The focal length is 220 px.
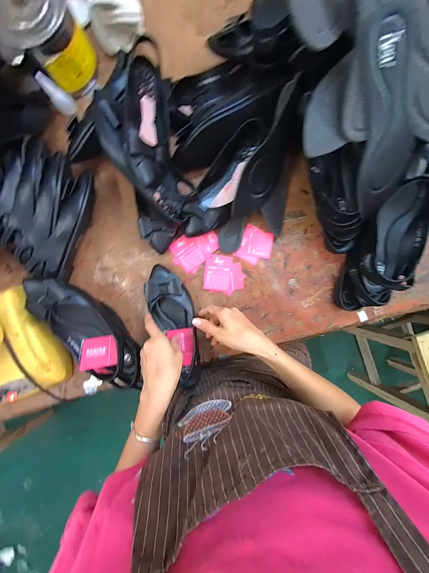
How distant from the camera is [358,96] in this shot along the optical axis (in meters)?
0.284

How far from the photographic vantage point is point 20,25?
37.0cm

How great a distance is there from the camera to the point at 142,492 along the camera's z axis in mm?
233

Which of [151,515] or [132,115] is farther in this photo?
[132,115]

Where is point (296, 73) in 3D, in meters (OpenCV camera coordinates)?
(0.132, -0.342, 0.350)

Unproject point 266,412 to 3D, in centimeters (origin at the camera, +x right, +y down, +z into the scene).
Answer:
(6.7, 16.2, 28.0)

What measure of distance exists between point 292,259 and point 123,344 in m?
0.382

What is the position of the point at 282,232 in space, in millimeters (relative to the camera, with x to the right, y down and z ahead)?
(146, -115, 467)

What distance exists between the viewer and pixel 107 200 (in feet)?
1.552

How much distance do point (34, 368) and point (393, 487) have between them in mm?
539

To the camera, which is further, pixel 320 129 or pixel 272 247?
pixel 272 247

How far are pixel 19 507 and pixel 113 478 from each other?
1862 mm

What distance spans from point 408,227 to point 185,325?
452 millimetres

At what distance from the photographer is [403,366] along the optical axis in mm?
1052

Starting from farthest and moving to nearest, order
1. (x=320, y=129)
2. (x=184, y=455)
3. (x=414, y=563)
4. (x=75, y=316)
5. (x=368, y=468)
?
(x=75, y=316)
(x=320, y=129)
(x=184, y=455)
(x=368, y=468)
(x=414, y=563)

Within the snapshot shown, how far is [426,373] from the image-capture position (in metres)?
0.662

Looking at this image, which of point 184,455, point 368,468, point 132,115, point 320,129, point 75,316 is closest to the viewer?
point 368,468

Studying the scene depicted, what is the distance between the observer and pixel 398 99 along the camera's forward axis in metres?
0.284

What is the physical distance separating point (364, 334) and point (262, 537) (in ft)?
2.926

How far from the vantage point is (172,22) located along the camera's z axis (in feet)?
1.582

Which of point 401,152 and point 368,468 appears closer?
point 368,468

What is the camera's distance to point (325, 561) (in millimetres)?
152

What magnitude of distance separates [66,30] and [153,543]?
0.735 m
